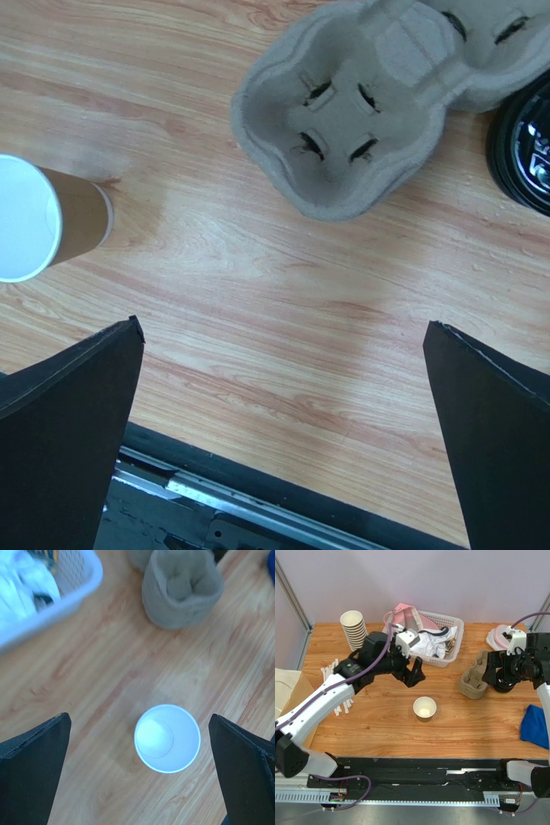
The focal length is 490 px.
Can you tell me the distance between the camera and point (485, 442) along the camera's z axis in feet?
0.34

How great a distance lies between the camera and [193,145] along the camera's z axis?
401mm

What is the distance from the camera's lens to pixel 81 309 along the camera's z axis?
1.456 ft

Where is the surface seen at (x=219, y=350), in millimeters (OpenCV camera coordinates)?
(-47, 64, 421)

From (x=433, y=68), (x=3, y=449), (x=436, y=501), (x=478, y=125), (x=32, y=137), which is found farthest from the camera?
(x=32, y=137)

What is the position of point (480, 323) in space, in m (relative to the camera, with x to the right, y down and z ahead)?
(0.157, 0.038, 0.372)

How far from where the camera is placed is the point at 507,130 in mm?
287

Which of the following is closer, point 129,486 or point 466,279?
point 466,279

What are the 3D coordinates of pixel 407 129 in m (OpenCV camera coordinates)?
(0.078, -0.085, 0.285)

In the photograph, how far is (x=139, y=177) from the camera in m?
0.41

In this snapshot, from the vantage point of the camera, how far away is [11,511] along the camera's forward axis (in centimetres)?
8.1

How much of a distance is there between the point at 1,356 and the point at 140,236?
188mm

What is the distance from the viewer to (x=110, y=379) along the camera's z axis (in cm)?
12.4

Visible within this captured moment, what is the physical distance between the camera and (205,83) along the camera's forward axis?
0.39 metres

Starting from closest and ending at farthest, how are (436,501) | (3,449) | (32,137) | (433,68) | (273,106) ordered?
(3,449) → (433,68) → (273,106) → (436,501) → (32,137)

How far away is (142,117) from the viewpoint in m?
0.41

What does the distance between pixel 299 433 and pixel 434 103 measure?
282 mm

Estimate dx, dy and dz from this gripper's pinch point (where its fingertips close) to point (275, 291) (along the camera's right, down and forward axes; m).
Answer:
(-0.002, -0.003, 0.254)

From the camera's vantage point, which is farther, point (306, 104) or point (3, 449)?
point (306, 104)

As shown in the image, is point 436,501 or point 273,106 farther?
point 436,501

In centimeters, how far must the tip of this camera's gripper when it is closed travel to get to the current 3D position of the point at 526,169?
21.5

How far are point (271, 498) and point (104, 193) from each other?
302 millimetres

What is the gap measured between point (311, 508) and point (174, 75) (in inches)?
15.06

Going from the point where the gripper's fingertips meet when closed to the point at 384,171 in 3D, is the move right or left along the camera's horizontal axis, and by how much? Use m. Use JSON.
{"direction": "right", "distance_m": 0.058}

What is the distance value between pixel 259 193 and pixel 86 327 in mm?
200

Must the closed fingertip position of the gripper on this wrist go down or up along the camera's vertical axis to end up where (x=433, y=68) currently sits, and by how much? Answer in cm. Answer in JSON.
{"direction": "up", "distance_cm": 12.5}

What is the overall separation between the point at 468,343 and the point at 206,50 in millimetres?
347
